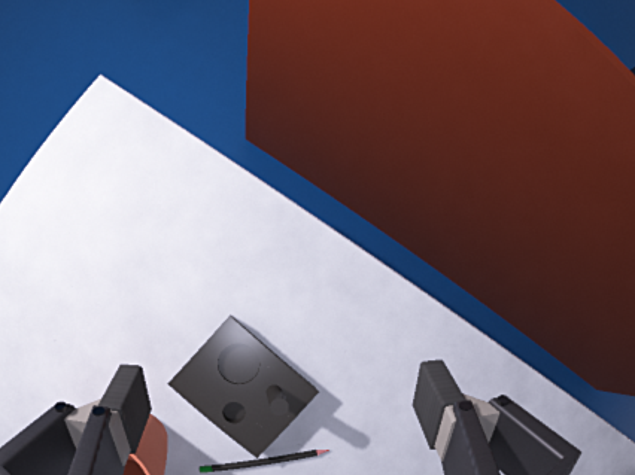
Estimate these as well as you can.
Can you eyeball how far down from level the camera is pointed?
76°.
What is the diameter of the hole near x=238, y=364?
39 millimeters.
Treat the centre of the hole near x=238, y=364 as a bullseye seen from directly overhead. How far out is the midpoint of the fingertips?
30 millimeters.
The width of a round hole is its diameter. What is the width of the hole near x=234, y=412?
22 millimeters.
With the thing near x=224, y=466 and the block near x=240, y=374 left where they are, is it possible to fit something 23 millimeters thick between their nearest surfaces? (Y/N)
N.
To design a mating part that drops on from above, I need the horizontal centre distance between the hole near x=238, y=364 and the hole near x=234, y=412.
48 millimeters.
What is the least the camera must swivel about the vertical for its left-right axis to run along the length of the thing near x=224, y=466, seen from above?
10°.
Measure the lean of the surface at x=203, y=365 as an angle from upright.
90°.
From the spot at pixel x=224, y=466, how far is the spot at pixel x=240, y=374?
105 millimeters.
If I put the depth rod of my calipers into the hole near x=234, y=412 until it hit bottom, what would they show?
14 millimeters.
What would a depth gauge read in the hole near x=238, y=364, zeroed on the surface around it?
7 millimeters.
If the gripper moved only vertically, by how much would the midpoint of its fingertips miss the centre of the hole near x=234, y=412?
75 millimeters.
